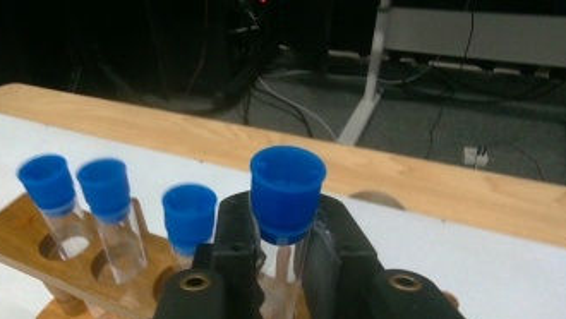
(1) I'm about to grab the blue cap at x=289, y=168. How wide is it (m)?
Solution: About 0.012 m
(2) Compute the real length of the blue cap at x=289, y=168. Report lengths in m.
Solution: About 0.019 m
